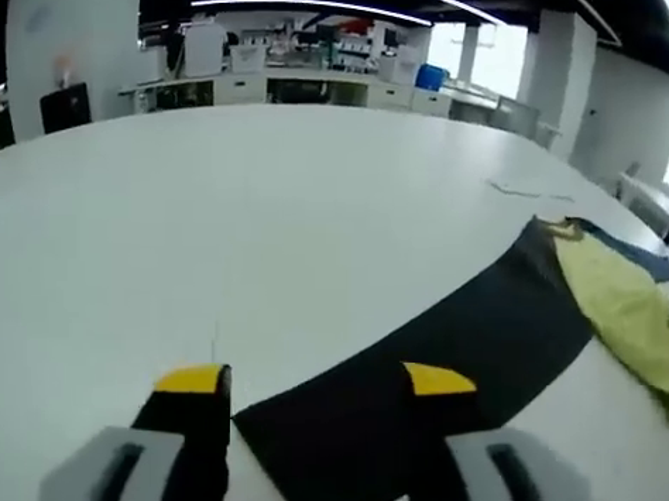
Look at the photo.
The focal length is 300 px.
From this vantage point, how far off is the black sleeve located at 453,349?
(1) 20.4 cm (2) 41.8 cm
1
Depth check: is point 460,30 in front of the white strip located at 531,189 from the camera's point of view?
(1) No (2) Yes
1
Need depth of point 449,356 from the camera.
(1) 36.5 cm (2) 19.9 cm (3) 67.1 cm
2
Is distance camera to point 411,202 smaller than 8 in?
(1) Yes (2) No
2
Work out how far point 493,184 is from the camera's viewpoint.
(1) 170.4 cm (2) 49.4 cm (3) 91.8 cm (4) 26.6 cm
2
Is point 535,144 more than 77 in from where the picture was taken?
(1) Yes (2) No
2
